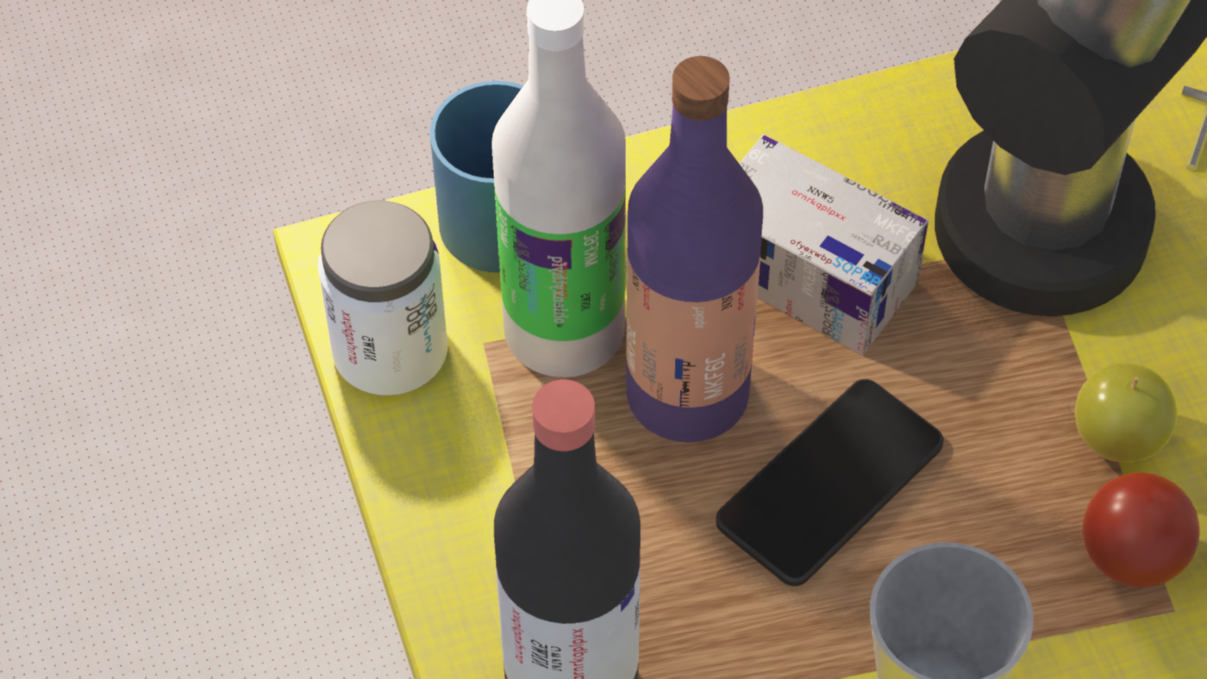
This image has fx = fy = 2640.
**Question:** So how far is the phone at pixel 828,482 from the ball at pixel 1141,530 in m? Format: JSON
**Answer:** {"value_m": 0.19}

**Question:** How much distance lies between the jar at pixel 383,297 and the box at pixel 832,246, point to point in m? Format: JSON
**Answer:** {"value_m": 0.28}

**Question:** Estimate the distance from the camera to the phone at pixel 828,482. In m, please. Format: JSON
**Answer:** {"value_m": 1.58}

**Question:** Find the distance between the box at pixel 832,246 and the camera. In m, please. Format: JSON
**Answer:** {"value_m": 1.60}

